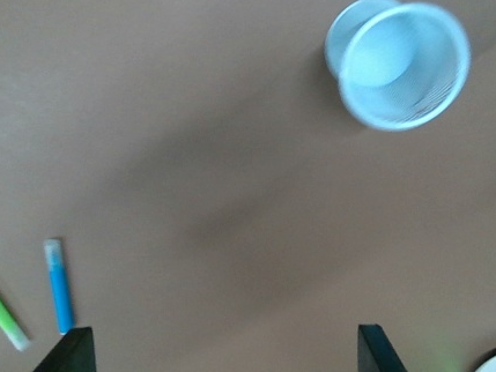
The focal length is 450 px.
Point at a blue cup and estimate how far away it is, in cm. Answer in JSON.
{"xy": [398, 56], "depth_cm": 40.0}
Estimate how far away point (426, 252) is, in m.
0.500
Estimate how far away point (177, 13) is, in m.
0.397
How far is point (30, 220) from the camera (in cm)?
49.0
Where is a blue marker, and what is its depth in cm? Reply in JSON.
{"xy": [53, 254], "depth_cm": 50.2}
